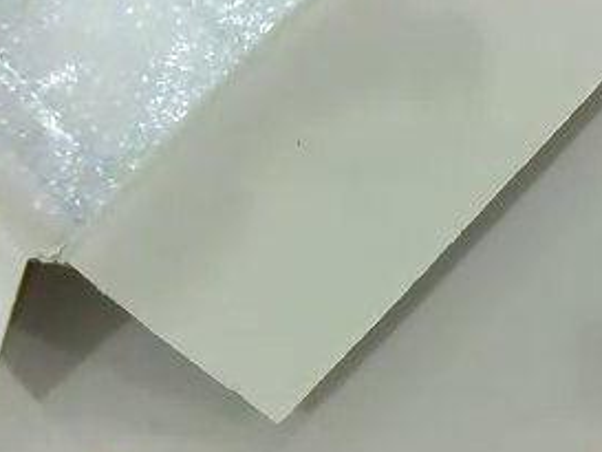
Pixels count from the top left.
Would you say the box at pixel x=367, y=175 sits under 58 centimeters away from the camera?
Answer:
yes
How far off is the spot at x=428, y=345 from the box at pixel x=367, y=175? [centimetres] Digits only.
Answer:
9.7
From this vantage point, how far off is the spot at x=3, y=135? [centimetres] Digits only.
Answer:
41.2
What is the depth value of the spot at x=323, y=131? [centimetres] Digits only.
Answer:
33.9
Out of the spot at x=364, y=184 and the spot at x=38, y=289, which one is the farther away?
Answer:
spot at x=38, y=289
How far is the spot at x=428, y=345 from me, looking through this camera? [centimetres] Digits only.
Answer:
38.9
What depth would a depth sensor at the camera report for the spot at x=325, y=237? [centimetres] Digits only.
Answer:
35.2
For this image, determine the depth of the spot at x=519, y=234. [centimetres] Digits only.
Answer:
39.0
